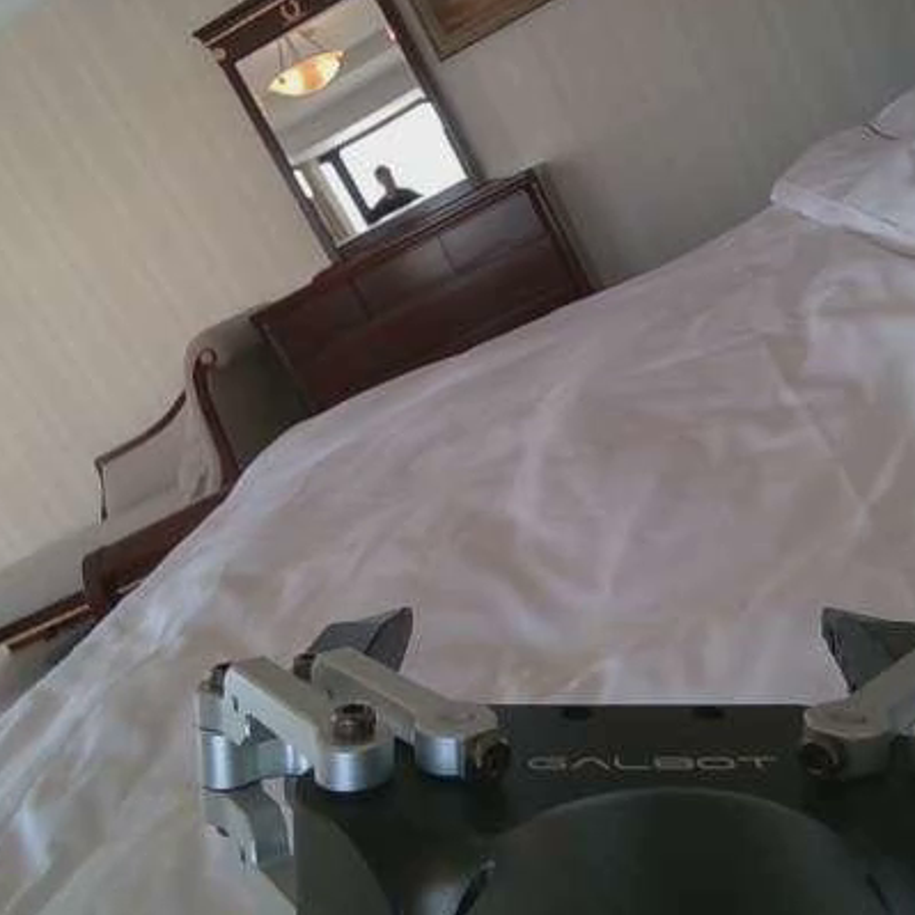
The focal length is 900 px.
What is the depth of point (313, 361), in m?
3.30
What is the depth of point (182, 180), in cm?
358.0
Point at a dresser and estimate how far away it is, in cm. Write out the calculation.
Pixel: (482, 264)
Endpoints: (276, 351), (563, 225)
Apparent size = sqrt((563 - 276)**2 + (351 - 225)**2) = 313 px
Actual size ~ 115.4 cm
Distance from the camera = focal length * actual size / apparent size = 900 * 115.4 / 313 = 331.8 cm
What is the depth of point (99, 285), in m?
3.73
